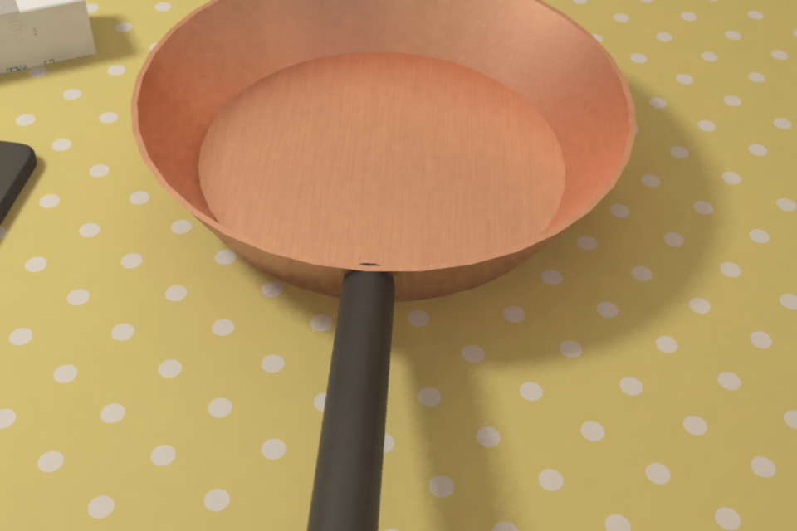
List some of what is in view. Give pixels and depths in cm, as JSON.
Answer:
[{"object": "pan", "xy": [380, 167], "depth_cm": 51.6}]

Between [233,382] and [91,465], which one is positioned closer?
[91,465]

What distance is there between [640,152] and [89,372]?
0.979 ft

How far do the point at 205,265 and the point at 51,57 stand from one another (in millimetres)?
186

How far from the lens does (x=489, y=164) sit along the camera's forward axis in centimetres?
52.0

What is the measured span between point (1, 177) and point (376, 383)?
0.800ft

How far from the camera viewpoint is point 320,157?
0.519 m

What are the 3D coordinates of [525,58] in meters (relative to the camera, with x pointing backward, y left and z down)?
(-0.558, -0.070, -0.113)

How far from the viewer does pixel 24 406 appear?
0.412m

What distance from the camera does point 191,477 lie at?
392mm

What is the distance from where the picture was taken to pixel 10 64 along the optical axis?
0.562 meters

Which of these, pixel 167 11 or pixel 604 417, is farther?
pixel 167 11

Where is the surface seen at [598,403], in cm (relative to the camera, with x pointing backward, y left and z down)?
(-42.3, -8.3, 5.7)

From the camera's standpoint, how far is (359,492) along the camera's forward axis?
0.316 m

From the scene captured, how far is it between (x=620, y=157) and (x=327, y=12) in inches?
7.91

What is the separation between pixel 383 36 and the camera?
58.3cm

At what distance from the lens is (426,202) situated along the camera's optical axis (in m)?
0.499

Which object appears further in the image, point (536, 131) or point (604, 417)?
point (536, 131)
